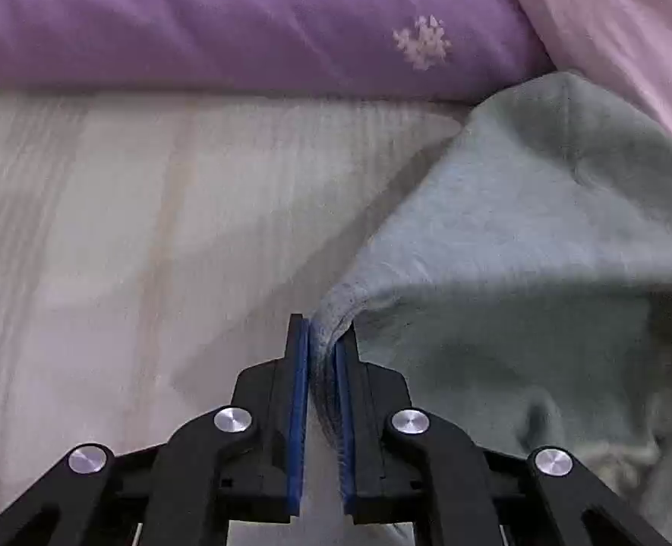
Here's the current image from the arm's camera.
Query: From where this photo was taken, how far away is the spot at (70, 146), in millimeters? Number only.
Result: 215
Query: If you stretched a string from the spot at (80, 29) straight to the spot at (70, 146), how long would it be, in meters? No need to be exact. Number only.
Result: 0.07
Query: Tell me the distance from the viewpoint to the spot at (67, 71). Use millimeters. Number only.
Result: 217
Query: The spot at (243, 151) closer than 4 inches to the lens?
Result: No.
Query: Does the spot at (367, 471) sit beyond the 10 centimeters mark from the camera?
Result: No.
